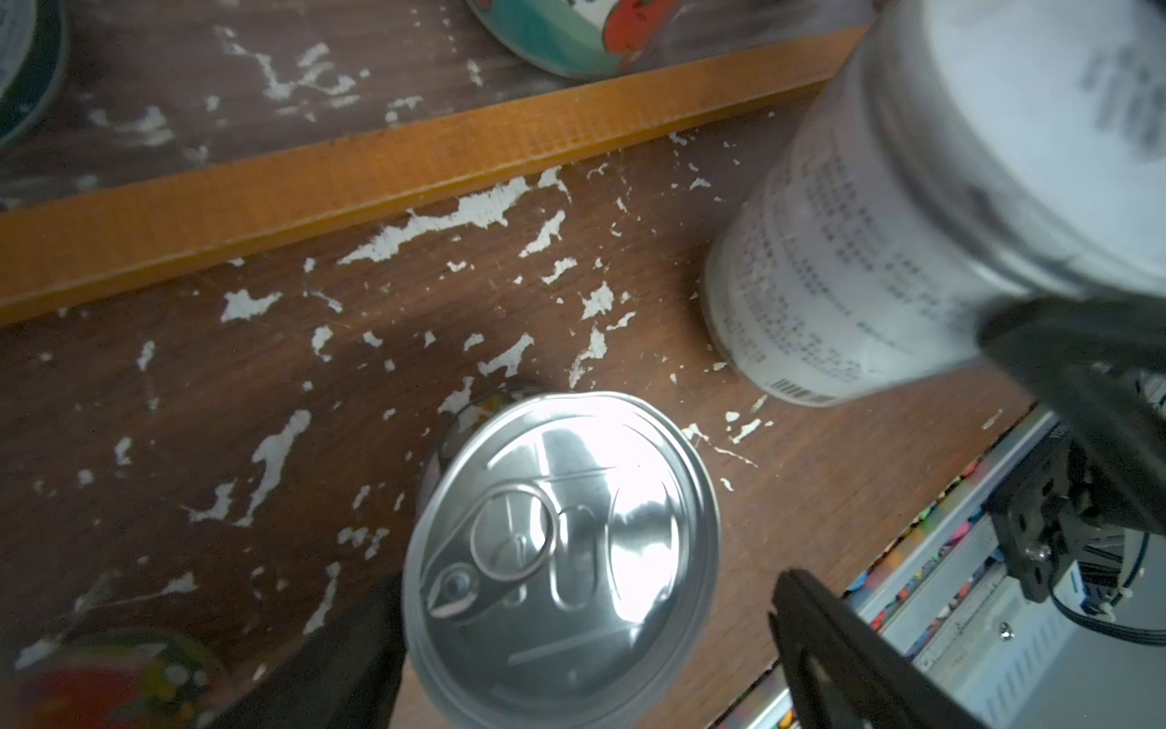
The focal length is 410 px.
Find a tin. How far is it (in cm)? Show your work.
Position in the image: (565, 555)
Edge pixels: (407, 555), (718, 566)
Span in pixels = √((718 - 407)² + (566 - 555)²) = 311 px
Actual span ≈ 7.2 cm
Distance from the camera = focal length × actual span / span in pixels = 410 × 7.2 / 311 = 9.5 cm
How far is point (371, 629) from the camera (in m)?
0.079
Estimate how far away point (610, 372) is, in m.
0.163
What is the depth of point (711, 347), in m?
0.181
